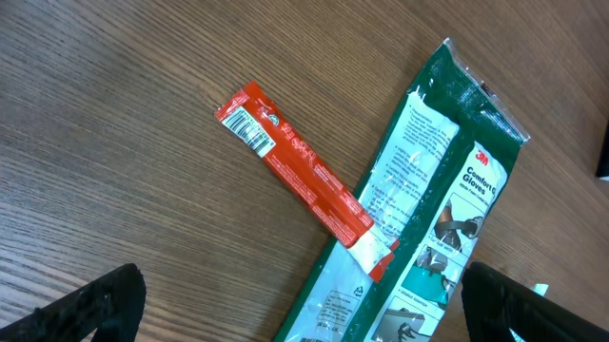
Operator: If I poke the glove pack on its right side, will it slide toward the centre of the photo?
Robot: yes
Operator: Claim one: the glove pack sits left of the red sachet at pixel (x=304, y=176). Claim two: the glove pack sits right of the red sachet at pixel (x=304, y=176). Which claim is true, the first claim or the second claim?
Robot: the second claim
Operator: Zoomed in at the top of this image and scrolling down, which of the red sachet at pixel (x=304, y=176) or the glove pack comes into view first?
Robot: the red sachet
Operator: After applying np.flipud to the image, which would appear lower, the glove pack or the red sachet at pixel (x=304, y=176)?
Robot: the red sachet
